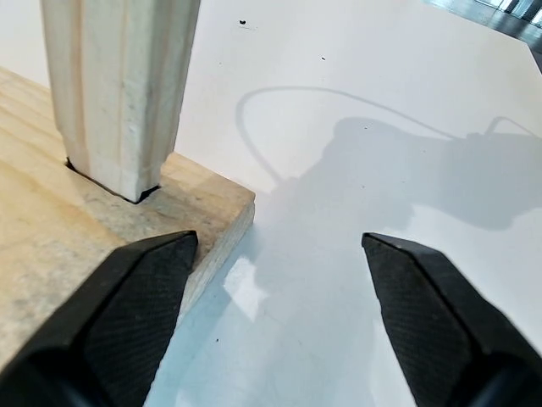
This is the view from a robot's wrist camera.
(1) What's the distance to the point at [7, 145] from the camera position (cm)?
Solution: 11.3 centimetres
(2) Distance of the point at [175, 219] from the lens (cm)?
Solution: 10.6 centimetres
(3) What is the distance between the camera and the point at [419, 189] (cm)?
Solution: 18.0 centimetres
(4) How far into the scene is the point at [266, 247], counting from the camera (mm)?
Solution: 134 millimetres
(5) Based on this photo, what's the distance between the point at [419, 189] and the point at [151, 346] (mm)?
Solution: 182 millimetres
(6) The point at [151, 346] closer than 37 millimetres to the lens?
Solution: Nope
